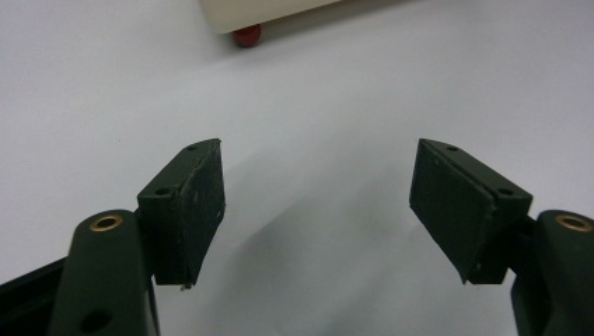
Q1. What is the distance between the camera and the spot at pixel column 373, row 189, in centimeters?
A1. It's roughly 12.9 centimeters from the lens.

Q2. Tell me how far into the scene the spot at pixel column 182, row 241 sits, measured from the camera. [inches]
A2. 2.9 inches.

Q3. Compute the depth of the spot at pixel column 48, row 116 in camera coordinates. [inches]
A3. Looks like 6.7 inches.

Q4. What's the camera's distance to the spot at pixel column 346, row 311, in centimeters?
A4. I'd say 10.8 centimeters.

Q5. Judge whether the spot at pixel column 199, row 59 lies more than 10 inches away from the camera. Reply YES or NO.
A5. NO

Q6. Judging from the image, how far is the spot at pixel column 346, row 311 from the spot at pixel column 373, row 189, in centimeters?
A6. About 4.9 centimeters.

